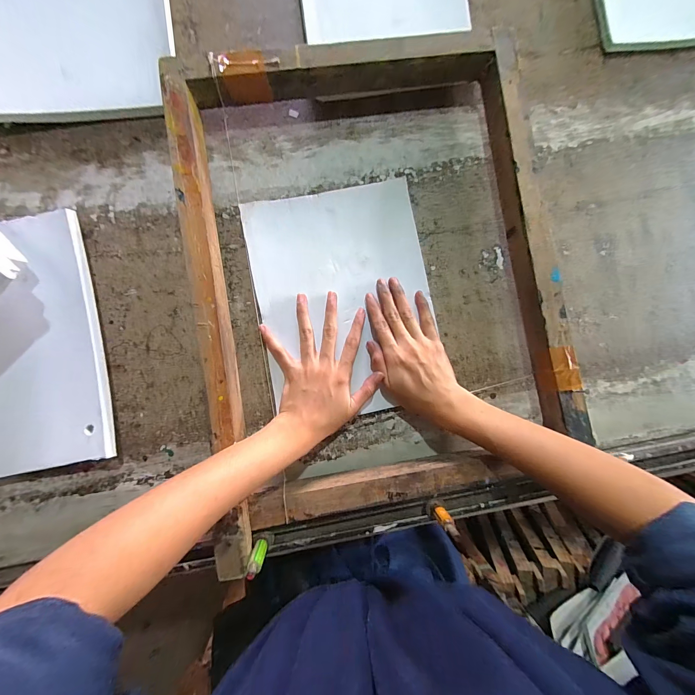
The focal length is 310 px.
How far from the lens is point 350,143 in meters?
0.391

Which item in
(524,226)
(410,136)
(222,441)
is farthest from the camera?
(410,136)

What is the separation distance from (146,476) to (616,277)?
0.629m

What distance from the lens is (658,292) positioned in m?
0.399

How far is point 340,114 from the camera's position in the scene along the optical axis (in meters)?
0.391

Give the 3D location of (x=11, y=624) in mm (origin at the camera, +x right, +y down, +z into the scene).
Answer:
(-173, 143, 158)

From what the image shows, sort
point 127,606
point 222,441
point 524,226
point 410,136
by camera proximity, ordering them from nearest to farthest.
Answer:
point 127,606
point 222,441
point 524,226
point 410,136

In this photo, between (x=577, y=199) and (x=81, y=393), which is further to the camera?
(x=577, y=199)

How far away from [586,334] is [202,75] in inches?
21.51

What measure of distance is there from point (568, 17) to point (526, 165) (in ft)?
0.875

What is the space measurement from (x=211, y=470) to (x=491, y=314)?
0.355 metres

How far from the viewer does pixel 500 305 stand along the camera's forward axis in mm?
386

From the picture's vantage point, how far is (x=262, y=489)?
33.0 centimetres

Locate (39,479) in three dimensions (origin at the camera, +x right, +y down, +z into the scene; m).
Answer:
(-0.345, 0.147, 0.344)

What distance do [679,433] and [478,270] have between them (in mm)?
325

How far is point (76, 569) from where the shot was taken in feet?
0.619

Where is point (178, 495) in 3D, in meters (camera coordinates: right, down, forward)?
(-0.130, 0.113, 0.236)

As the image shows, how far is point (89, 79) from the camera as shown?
0.370 meters

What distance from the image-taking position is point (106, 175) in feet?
1.213

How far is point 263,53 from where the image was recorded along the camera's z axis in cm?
33.6

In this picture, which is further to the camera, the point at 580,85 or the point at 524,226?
the point at 580,85

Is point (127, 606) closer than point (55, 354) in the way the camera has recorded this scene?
Yes

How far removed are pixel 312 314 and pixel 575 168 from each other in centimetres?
40.1
